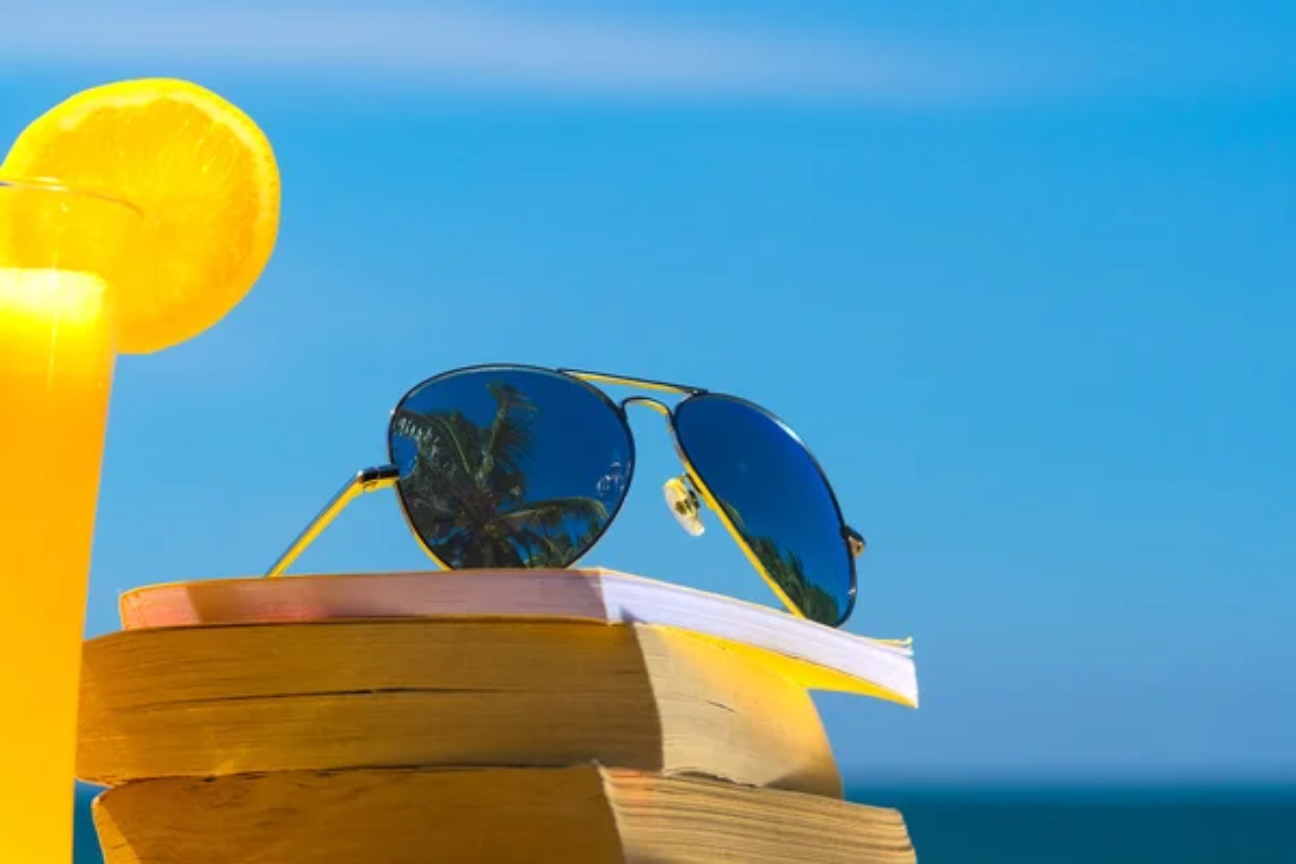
The real width of the blue sunglasses lens at x=508, y=467 is roughly 5.8 centimetres.
Going straight from the sunglasses temple arm at x=335, y=508 to the gold sunglasses frame at x=586, y=376 covers 8.8 centimetres.
The Euclidean distance from the aviator sunglasses at x=584, y=469 to the blue sunglasses lens at x=508, y=467 measures 2.9 centimetres.
